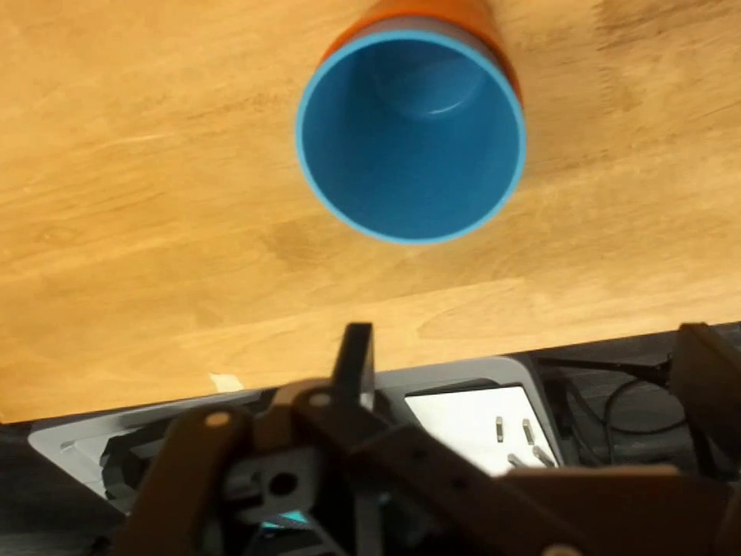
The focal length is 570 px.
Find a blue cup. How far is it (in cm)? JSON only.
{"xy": [412, 137], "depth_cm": 28.0}
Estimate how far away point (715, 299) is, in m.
0.36
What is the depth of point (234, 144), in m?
0.32
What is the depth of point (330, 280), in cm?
38.0
